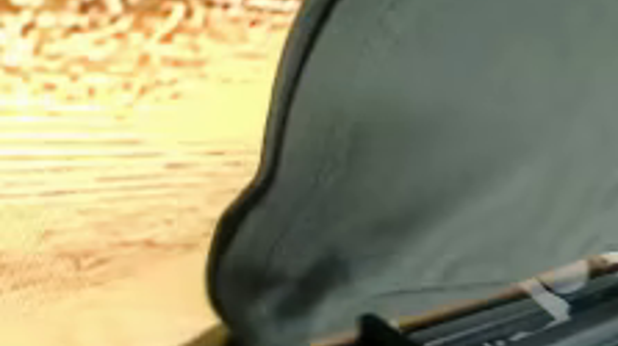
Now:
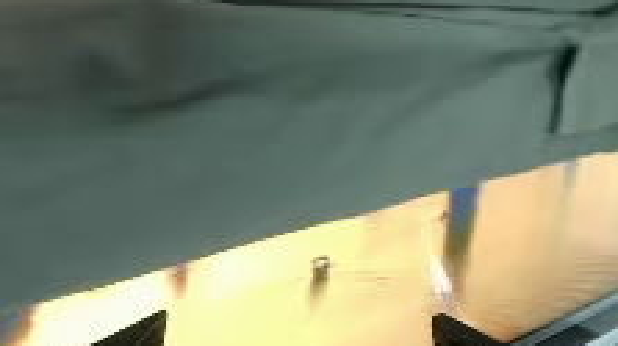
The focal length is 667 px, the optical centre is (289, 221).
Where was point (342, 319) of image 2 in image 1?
out of view
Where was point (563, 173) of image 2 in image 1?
out of view
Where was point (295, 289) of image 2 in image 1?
out of view
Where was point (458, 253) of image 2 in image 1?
out of view
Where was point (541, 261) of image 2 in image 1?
out of view
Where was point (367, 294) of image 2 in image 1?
out of view
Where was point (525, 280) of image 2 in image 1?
out of view
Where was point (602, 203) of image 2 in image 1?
out of view
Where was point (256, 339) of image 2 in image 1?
out of view
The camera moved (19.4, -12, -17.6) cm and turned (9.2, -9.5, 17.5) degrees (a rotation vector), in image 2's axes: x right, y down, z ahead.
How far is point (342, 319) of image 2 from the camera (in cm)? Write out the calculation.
In image 1: out of view, so can't triangulate
Depth ≈ 46.0 cm
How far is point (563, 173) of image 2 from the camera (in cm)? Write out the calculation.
In image 1: out of view, so can't triangulate
Depth ≈ 55.5 cm
